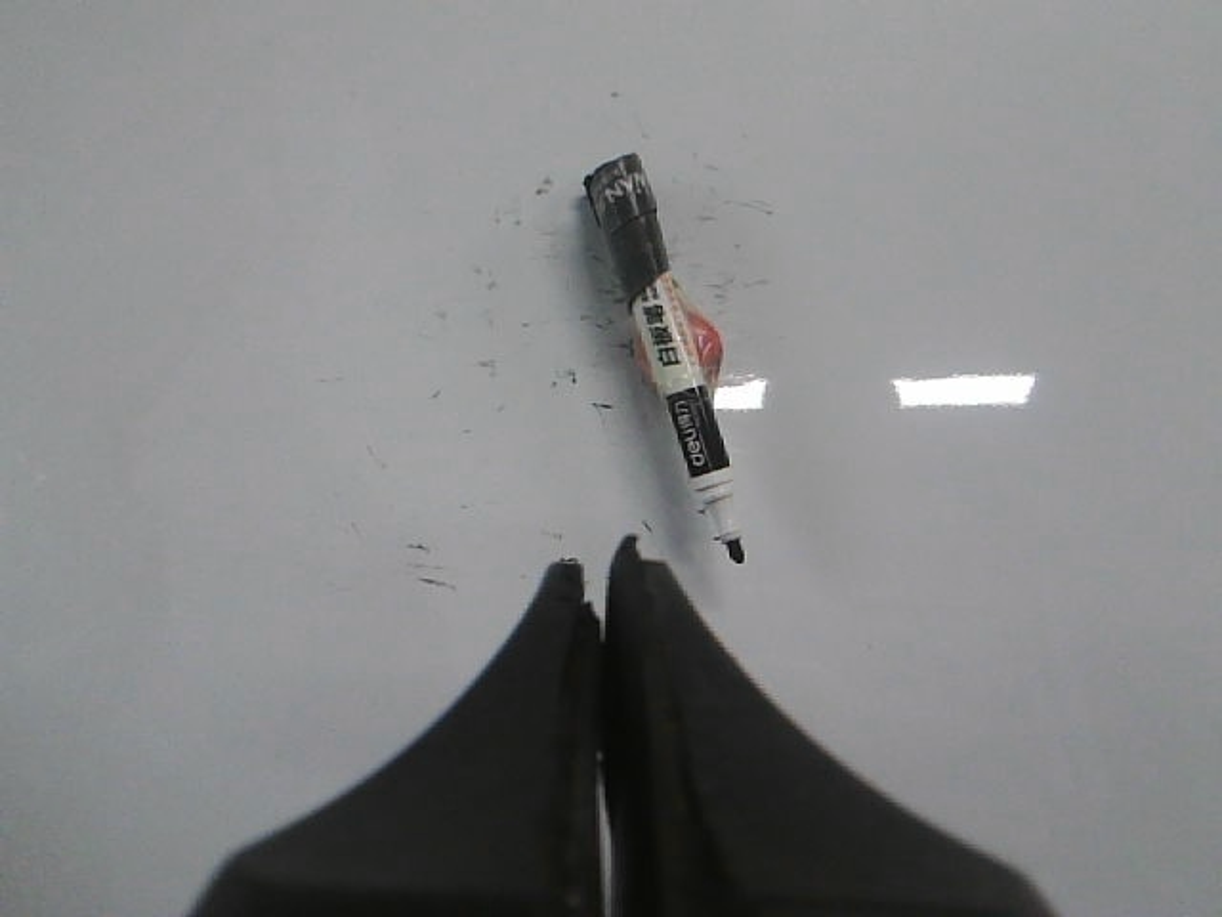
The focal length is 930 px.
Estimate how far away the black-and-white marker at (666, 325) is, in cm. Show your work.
Real size ≈ 11.9 cm
Edges: (609, 162), (730, 504)
Apparent size = √((730 - 609)² + (504 - 162)²) = 363 px
Depth = focal length · real size / apparent size = 930 · 11.9 / 363 = 30.5 cm
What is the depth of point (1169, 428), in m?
0.323
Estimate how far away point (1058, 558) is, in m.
0.322
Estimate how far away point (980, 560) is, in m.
0.323
